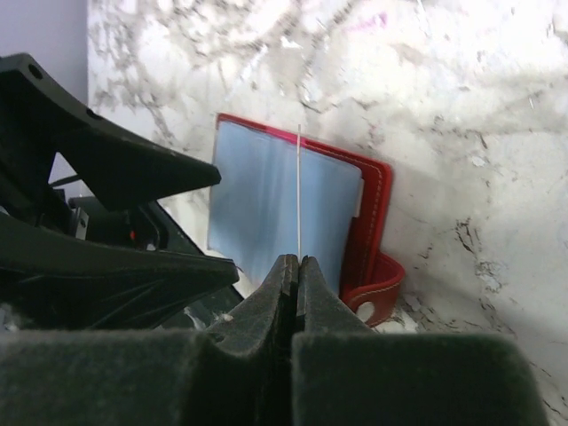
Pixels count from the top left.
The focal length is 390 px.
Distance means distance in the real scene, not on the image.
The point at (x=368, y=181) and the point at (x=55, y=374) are 15.5 cm apart.
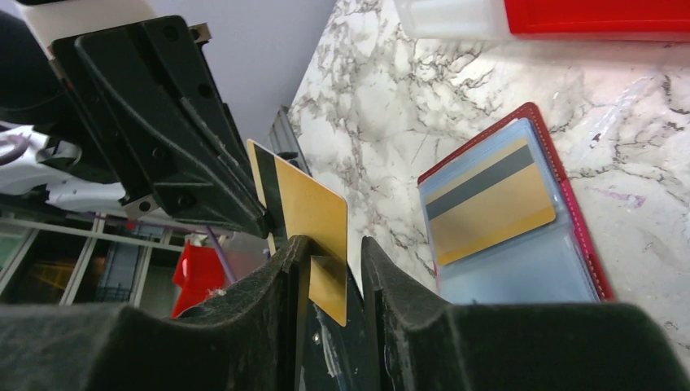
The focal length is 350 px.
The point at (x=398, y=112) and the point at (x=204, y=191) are 22.0 cm apart.
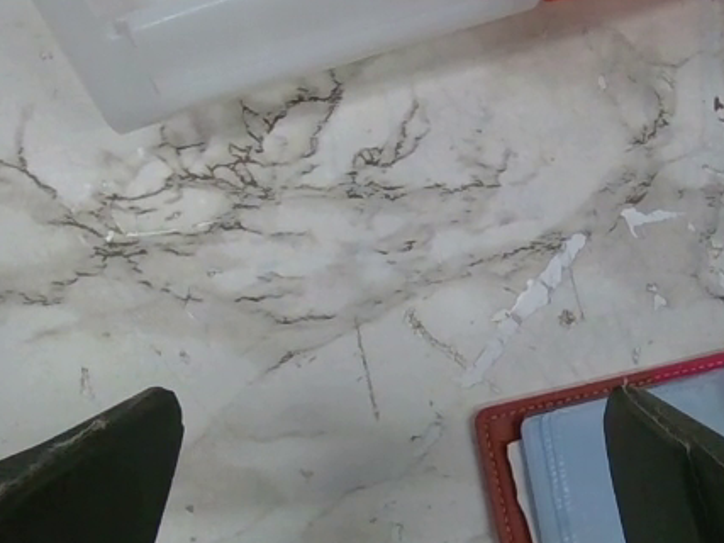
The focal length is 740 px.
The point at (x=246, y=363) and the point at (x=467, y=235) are 7.8 cm apart.
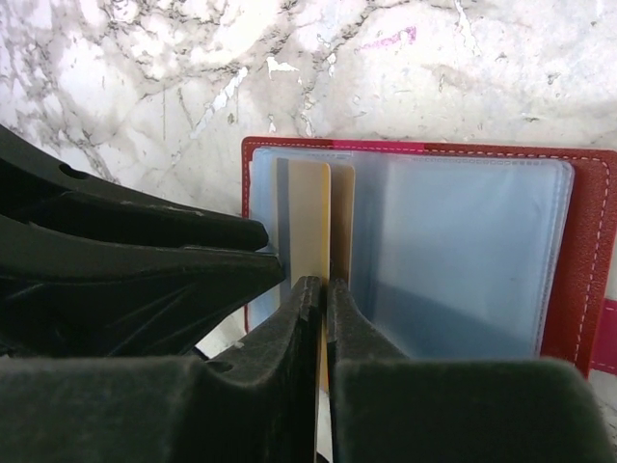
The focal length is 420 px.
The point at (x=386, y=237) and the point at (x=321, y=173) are 3.3 cm apart.
